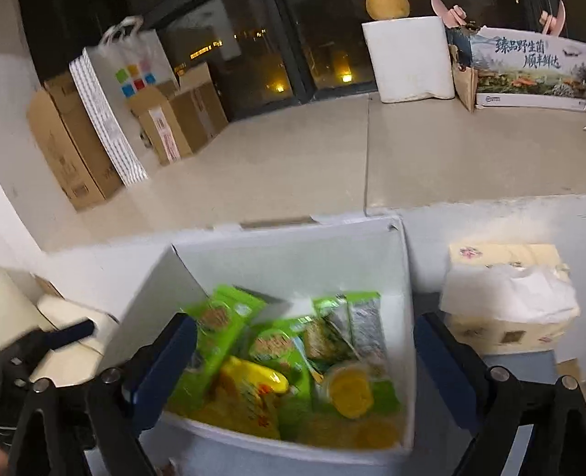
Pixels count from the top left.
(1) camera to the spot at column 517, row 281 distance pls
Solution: Approx. 17.2 centimetres.
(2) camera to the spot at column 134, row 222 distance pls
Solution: Approx. 43.8 centimetres.
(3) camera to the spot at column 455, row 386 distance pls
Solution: Approx. 7.1 centimetres.
